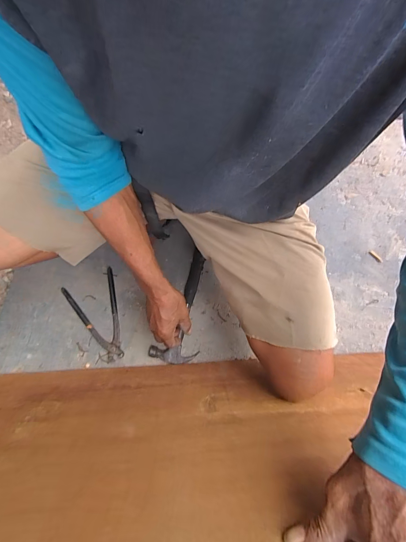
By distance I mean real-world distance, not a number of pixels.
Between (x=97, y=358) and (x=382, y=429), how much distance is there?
1.922 ft

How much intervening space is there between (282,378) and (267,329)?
81 mm

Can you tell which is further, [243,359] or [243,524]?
[243,359]

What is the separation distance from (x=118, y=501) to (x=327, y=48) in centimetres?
42.5

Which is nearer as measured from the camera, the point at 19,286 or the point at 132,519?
the point at 132,519

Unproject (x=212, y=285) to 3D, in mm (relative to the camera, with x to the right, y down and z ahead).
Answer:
(24, 36, 714)

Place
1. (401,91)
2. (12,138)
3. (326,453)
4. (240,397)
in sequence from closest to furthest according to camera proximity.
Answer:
(401,91)
(326,453)
(240,397)
(12,138)

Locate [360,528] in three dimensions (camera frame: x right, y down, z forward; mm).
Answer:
(119, 194, 213)

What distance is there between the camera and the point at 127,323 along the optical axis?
0.680 meters

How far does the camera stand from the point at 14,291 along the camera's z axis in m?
0.684

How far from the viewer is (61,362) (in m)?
0.650

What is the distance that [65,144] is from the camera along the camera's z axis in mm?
306

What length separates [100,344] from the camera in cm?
65.7

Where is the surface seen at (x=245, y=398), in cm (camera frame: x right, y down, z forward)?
(7.4, 21.8, 48.5)

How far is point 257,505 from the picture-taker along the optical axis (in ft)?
0.929

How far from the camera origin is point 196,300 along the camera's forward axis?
0.703 m

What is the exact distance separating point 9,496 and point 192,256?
0.541m

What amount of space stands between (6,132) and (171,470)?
0.989 meters

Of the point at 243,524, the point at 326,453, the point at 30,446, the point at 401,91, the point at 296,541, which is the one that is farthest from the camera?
the point at 30,446

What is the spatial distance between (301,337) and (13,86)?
1.465 feet

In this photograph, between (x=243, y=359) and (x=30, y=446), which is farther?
(x=243, y=359)

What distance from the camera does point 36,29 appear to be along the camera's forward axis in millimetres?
180

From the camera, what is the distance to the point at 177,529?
0.851 ft
